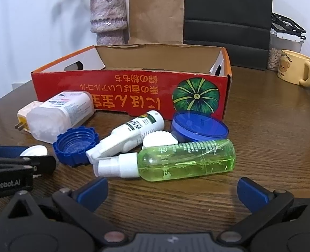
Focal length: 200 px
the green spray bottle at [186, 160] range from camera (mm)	172
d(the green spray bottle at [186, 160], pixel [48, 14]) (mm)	1024
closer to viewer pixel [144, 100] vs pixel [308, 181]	pixel [308, 181]
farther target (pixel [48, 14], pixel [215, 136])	pixel [48, 14]
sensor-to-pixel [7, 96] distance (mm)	440
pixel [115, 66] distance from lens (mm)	505
